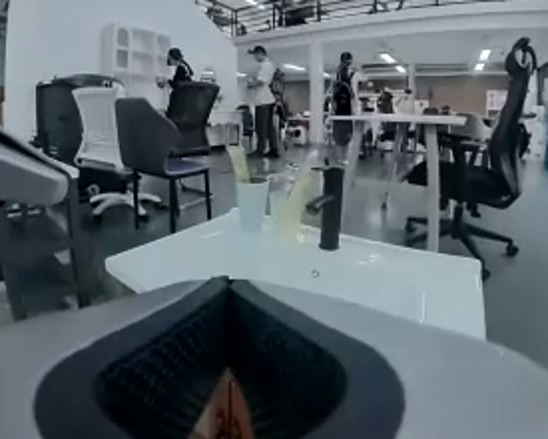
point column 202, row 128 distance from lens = 233 centimetres.
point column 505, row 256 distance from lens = 157 centimetres.
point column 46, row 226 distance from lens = 135 centimetres.
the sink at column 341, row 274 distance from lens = 58 centimetres.
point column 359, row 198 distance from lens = 272 centimetres.
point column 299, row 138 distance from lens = 626 centimetres.
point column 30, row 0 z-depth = 168 centimetres.
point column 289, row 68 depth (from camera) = 663 centimetres.
